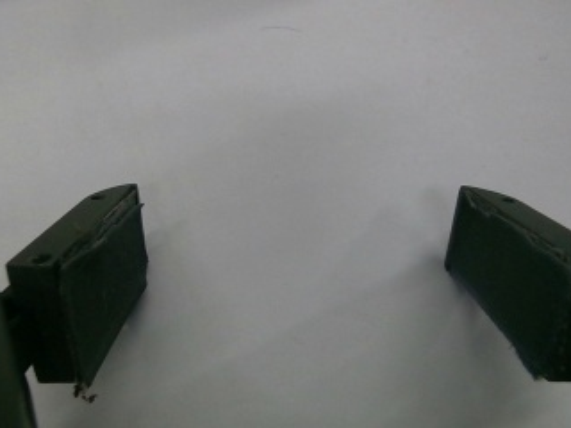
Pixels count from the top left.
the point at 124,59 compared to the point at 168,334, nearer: point at 168,334
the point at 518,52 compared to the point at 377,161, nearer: point at 377,161
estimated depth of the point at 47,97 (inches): 5.1
